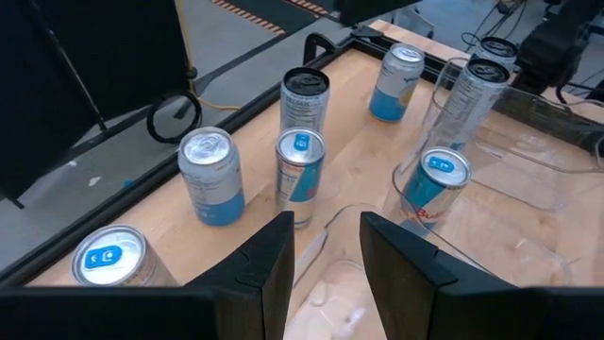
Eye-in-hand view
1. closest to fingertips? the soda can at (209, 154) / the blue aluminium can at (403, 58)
The soda can.
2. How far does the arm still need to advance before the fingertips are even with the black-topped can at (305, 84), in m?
0.267m.
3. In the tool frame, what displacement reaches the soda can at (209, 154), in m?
0.109m to the left, 0.034m down, 0.205m forward.
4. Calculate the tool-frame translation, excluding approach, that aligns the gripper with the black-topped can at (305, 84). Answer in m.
0.010m to the left, 0.031m up.
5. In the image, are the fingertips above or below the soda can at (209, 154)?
Below.
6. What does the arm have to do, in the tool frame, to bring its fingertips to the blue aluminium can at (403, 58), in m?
0.141m to the right, 0.061m up, 0.406m forward.
